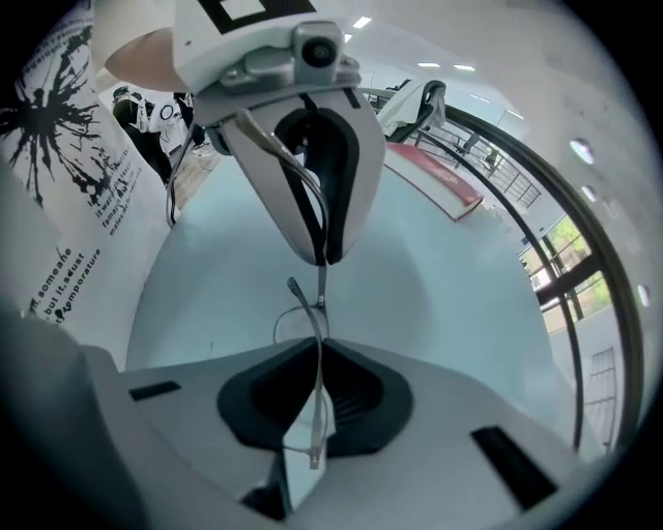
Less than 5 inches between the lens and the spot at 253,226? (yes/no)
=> No
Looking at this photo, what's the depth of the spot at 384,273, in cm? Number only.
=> 19.1
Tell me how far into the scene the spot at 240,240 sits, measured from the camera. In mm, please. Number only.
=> 195
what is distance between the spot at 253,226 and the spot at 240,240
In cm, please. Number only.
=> 3.0
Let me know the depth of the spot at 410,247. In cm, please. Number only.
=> 22.0
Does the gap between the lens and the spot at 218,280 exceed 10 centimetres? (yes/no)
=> Yes
